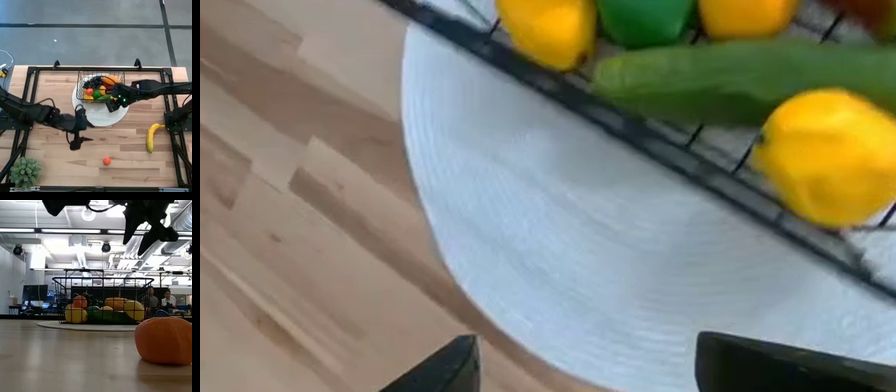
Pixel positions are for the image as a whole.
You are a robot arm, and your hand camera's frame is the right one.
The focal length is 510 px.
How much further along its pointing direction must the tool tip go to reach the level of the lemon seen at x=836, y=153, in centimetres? Around 10.3 cm
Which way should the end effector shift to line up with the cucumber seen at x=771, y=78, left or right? Right
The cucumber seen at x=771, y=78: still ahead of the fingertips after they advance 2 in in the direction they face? Yes
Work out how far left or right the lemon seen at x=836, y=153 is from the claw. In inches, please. 4.0 in right
